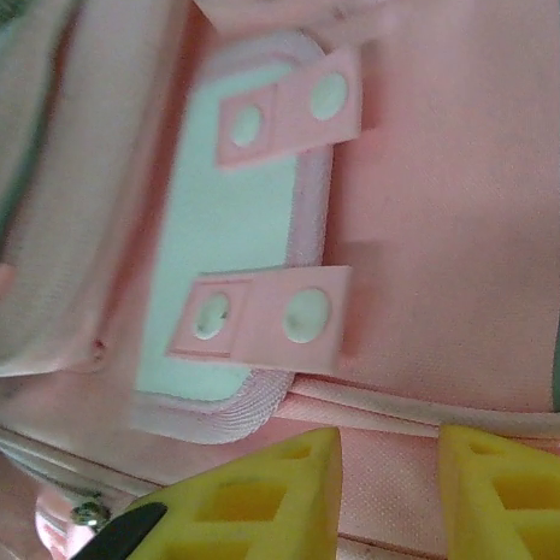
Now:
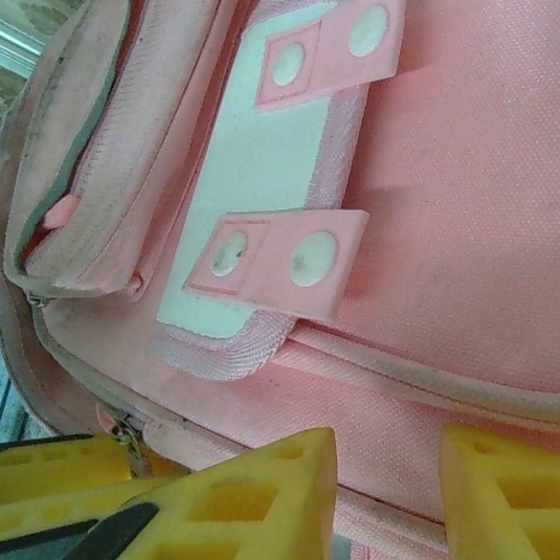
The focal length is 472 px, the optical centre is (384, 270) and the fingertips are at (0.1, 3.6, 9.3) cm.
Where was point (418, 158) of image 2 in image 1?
[386, 212]
